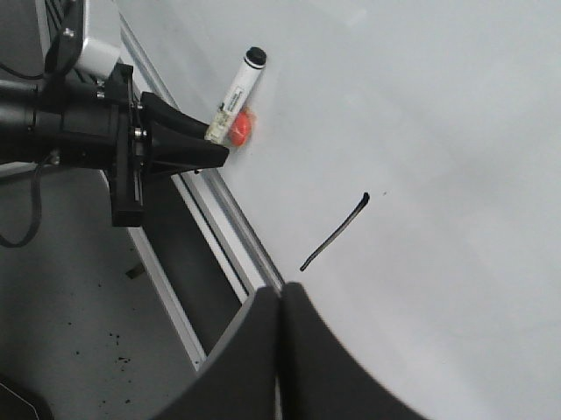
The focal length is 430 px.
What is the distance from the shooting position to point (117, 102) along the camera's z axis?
0.300 meters

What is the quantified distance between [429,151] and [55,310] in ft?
3.726

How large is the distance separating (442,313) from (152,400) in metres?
0.992

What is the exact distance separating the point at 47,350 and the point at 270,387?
117.1 cm

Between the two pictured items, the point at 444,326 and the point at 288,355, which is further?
the point at 444,326

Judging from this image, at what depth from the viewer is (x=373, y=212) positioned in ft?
0.874

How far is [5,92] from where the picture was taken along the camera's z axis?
0.885 feet

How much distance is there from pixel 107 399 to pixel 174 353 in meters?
0.184

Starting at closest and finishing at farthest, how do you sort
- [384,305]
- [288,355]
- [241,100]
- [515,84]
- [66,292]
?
[288,355] → [515,84] → [384,305] → [241,100] → [66,292]

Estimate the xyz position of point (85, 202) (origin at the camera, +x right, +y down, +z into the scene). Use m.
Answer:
(-0.590, 0.005, 1.284)

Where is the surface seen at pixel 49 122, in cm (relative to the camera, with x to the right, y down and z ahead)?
(-15.0, -5.0, 27.8)

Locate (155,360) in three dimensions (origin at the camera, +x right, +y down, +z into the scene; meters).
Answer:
(-0.328, 0.409, 1.104)

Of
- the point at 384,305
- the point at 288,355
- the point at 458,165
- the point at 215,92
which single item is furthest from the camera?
the point at 215,92

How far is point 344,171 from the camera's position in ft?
0.914

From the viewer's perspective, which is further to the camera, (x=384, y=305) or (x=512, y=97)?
(x=384, y=305)

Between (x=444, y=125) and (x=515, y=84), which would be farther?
(x=444, y=125)

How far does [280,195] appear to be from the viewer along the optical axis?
347 mm

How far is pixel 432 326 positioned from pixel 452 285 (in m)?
0.034

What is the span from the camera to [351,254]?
29.5cm

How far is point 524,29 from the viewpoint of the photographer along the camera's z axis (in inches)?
6.89

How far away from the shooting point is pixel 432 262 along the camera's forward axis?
240mm

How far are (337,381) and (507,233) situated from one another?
0.535 feet

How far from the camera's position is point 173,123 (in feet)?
1.102
